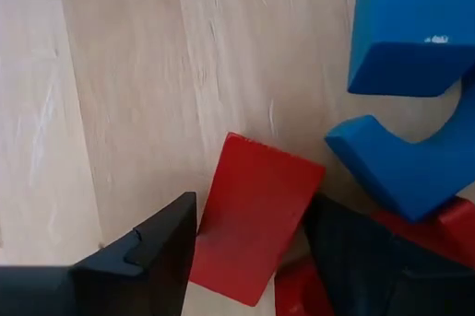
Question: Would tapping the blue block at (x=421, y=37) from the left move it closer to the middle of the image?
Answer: No.

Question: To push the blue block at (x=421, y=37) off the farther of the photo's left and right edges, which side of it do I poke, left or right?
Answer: Right.

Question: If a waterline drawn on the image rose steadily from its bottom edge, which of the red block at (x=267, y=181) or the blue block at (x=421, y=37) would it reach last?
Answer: The blue block.

